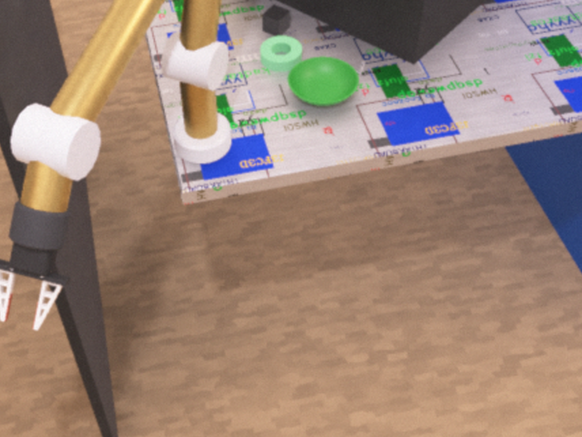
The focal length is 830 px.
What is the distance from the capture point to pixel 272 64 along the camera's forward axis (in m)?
1.31

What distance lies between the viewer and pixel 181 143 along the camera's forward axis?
117.0 cm

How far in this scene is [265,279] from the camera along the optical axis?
2.04m

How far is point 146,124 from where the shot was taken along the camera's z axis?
7.832 ft

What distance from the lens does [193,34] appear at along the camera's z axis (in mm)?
1052

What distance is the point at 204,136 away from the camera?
117.0 centimetres

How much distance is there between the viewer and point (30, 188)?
82.9cm

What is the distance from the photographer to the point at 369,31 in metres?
1.35
